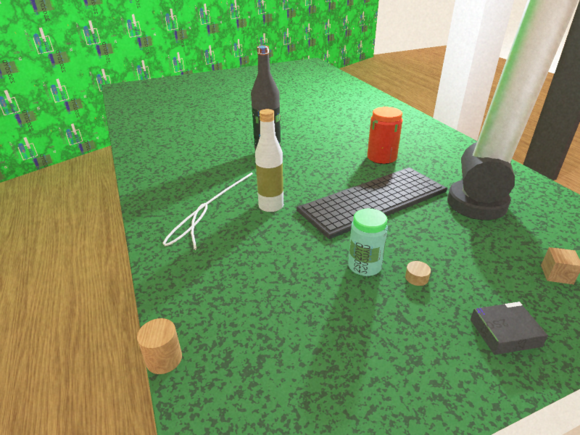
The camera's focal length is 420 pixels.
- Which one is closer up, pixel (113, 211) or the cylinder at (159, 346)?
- The cylinder at (159, 346).
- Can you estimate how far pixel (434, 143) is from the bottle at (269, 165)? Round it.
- 62 cm.
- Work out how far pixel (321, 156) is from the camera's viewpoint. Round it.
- 120 cm.
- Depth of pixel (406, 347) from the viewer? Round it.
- 65 cm.
